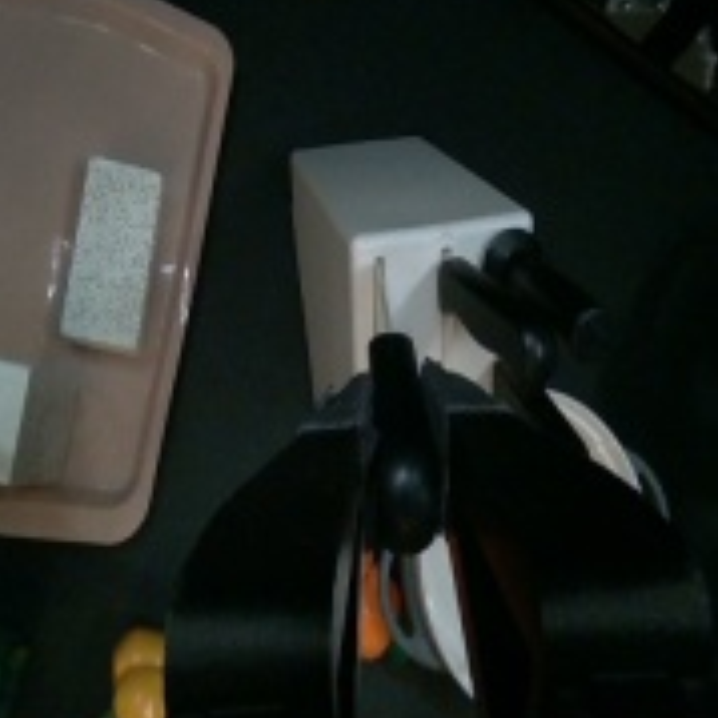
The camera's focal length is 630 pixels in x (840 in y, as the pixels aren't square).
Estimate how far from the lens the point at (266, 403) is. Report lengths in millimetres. 352 millimetres
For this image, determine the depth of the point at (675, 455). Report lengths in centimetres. 38.5 centimetres
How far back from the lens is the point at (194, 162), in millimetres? 359 millimetres
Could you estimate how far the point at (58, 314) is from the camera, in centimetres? 34.0 centimetres
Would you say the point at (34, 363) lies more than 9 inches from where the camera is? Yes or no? Yes
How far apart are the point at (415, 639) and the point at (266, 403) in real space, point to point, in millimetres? 123 millimetres
